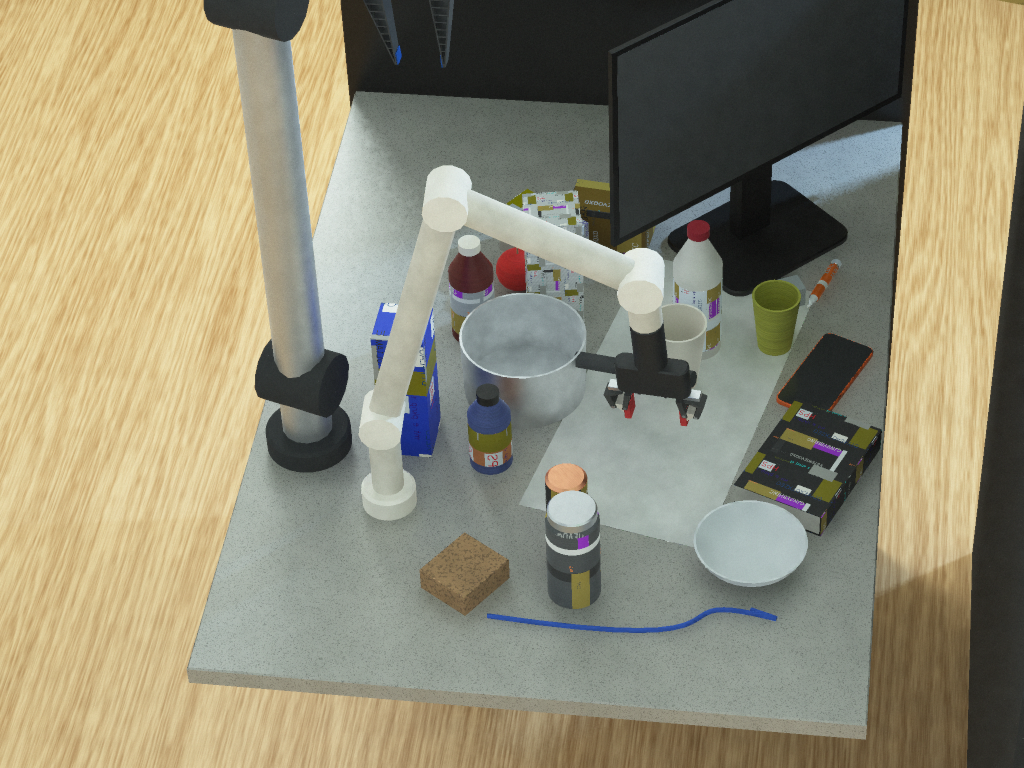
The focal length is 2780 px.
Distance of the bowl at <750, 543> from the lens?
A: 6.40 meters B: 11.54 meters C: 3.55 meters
C: 3.55 meters
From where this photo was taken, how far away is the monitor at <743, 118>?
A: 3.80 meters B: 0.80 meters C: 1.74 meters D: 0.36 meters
A: 3.80 meters
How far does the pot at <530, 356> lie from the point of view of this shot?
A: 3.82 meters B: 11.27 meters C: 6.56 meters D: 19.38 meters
A: 3.82 meters
